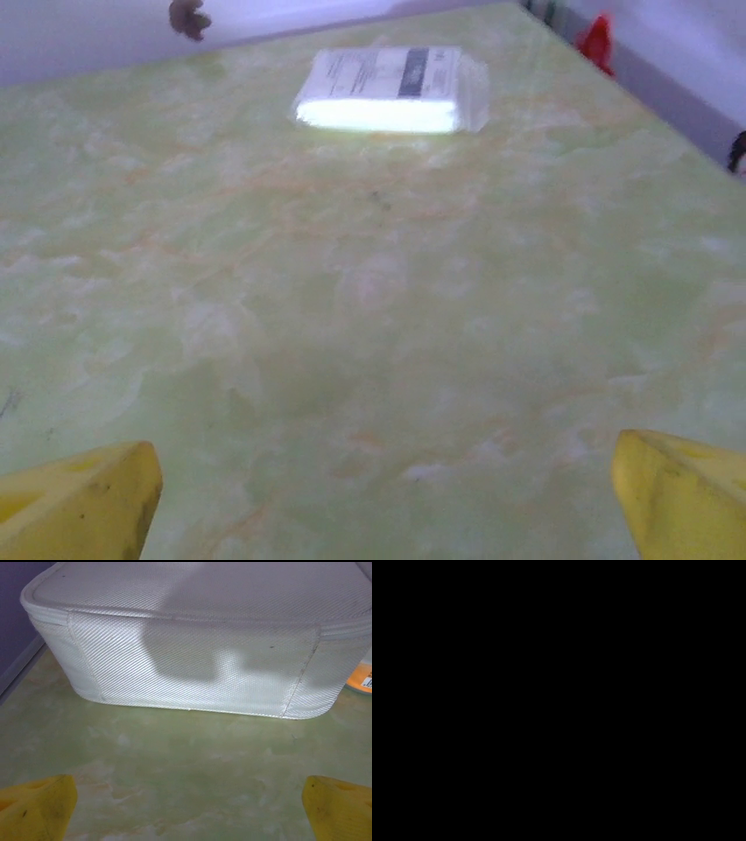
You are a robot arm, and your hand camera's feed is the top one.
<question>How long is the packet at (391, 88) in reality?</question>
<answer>0.126 metres</answer>
